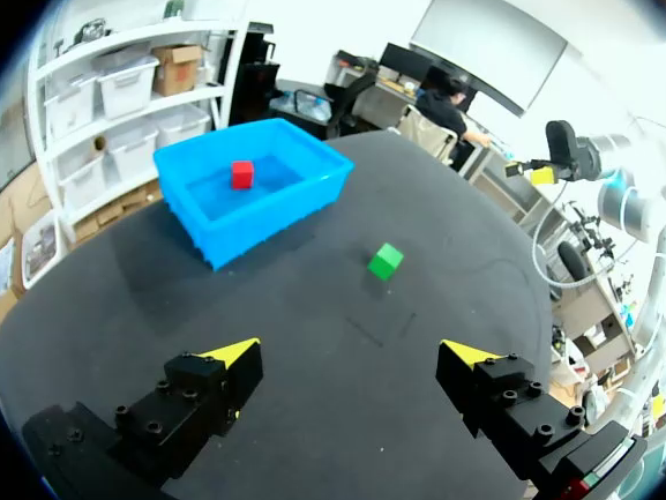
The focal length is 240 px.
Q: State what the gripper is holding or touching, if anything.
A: The gripper is open and isn't holding anything.
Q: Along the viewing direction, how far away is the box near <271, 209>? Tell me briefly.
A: The camera is separated from the box near <271, 209> by 253 millimetres.
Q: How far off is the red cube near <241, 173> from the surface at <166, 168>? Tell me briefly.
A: As the crow flies, the surface at <166, 168> to the red cube near <241, 173> is 111 millimetres.
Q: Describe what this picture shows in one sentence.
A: An open black gripper with yellow tips faces a dark table holding a green cube and a blue bin with a red cube inside, with shelves, a seated person and another robot arm in the background of the room.
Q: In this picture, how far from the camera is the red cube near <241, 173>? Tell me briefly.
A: The depth of the red cube near <241, 173> is 307 millimetres.
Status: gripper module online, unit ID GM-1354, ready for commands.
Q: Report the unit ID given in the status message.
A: The unit ID is GM-1354.
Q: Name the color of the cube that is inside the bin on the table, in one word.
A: Red
